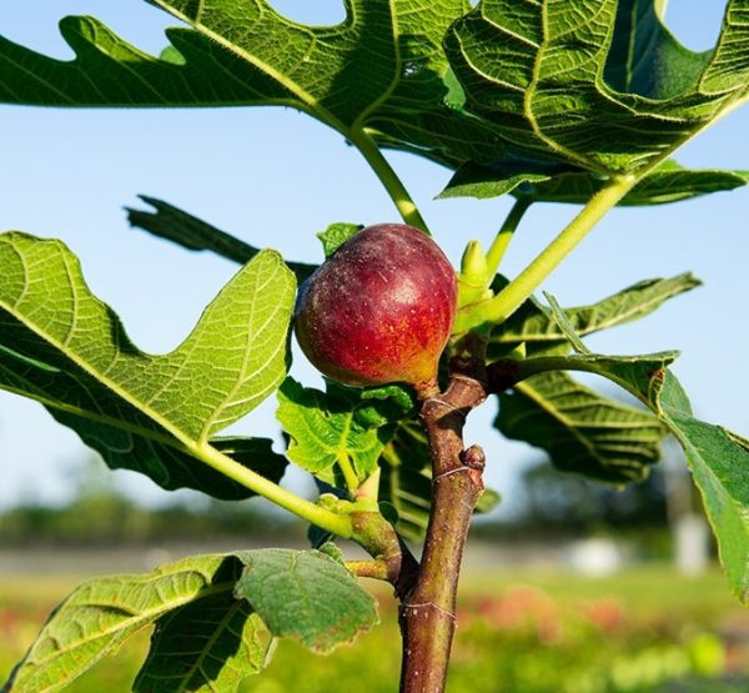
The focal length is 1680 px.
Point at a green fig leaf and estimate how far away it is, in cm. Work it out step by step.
Location: (586, 317)
Endpoints: (488, 347), (700, 282)
Span in pixels = √((700 − 488)² + (347 − 282)²) = 222 px
True span ≈ 7.0 cm
Depth = focal length × true span ÷ span in pixels = 1680 × 7.0 ÷ 222 = 53.0 cm
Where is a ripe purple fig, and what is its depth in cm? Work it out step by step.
Location: (380, 309)
Endpoints: (325, 373), (433, 241)
Span in pixels = √((433 − 325)² + (373 − 241)²) = 171 px
True span ≈ 4.3 cm
Depth = focal length × true span ÷ span in pixels = 1680 × 4.3 ÷ 171 = 42.2 cm
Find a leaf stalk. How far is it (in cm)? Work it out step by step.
Location: (546, 260)
Endpoints: (456, 332), (633, 175)
Span in pixels = √((633 − 456)² + (332 − 175)²) = 237 px
True span ≈ 6.5 cm
Depth = focal length × true span ÷ span in pixels = 1680 × 6.5 ÷ 237 = 46.1 cm
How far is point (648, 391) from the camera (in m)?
0.415
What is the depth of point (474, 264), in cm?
46.1
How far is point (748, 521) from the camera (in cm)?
38.8
